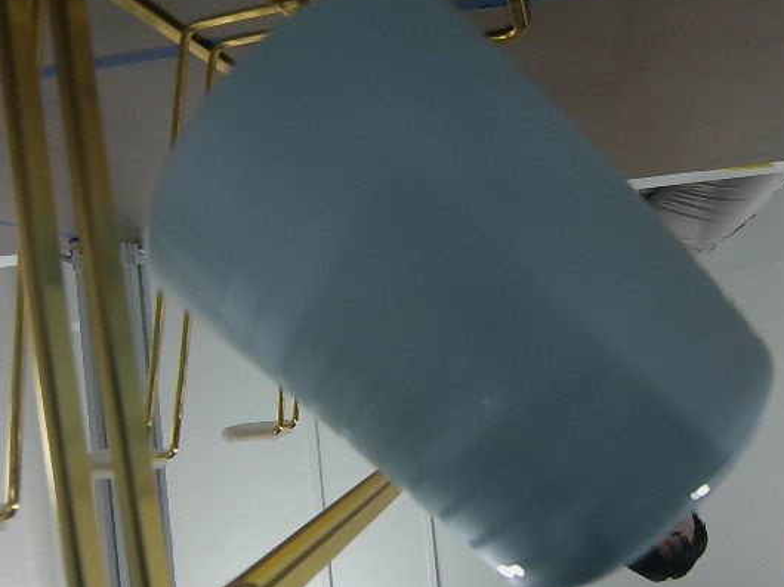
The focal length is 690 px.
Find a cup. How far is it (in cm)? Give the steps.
Location: (444, 293)
Opposite edges: (225, 78), (708, 484)
Span in pixels = sqrt((708 - 225)**2 + (484 - 78)**2) = 631 px
True span ~ 11.1 cm
Distance from the camera = focal length * true span / span in pixels = 690 * 11.1 / 631 = 12.1 cm
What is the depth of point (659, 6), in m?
0.280
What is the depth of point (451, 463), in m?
0.122
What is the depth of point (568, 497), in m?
0.121
